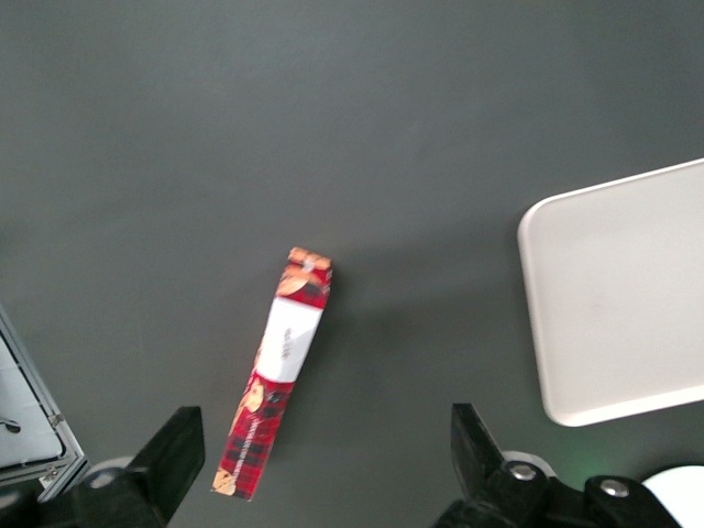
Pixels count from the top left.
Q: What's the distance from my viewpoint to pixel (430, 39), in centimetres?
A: roughly 37.7 cm
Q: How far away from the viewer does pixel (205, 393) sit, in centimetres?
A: roughly 47.9 cm
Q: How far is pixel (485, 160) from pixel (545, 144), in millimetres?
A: roughly 58 mm
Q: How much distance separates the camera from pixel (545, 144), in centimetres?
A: roughly 40.5 cm
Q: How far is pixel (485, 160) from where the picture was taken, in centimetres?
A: roughly 40.8 cm
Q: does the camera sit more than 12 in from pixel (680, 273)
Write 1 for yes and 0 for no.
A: 1
